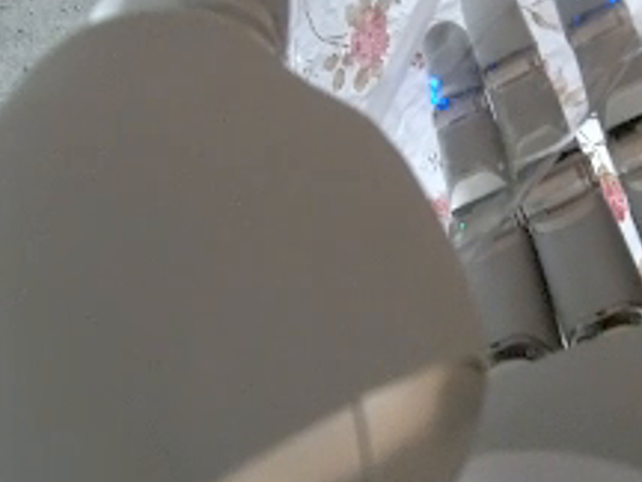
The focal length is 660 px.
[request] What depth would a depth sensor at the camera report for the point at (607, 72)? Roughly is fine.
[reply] 0.12m
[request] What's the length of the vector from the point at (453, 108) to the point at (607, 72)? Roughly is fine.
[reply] 0.03m
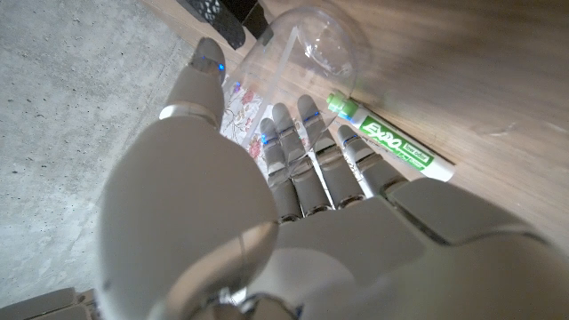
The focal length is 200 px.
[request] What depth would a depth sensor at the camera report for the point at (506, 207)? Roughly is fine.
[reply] 0.17m
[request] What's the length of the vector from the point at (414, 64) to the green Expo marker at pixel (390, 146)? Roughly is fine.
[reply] 0.09m
